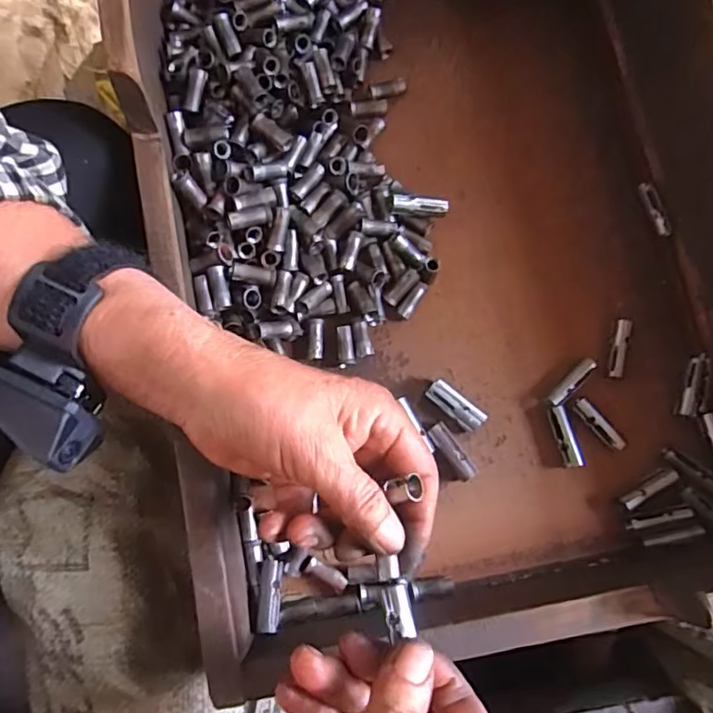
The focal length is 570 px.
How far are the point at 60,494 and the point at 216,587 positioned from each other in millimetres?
121

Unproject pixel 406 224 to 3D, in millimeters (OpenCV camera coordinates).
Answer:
(31, -83, 360)

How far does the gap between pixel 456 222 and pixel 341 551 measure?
223mm

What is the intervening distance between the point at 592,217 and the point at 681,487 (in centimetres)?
17.7

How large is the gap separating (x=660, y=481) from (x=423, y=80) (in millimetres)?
296

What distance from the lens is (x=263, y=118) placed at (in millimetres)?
344

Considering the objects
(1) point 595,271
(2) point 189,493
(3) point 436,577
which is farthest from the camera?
(1) point 595,271

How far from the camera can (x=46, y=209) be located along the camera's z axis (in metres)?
0.27

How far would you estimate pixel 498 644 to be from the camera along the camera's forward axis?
277mm

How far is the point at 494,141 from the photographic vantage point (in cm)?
38.5

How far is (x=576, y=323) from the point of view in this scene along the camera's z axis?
361mm

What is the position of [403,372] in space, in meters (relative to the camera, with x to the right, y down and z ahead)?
(0.029, 0.010, 0.354)

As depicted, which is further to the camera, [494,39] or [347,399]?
[494,39]

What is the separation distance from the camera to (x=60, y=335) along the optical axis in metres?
0.25

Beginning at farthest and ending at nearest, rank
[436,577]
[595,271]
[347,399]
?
1. [595,271]
2. [436,577]
3. [347,399]

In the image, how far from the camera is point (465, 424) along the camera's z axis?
0.34m

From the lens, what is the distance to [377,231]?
1.159 ft

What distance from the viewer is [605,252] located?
37.2 centimetres

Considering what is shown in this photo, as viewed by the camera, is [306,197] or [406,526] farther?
[306,197]

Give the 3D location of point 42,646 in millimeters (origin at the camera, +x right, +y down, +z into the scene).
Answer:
(-172, 158, 312)

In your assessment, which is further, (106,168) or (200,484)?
(106,168)

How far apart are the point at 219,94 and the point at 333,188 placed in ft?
0.30
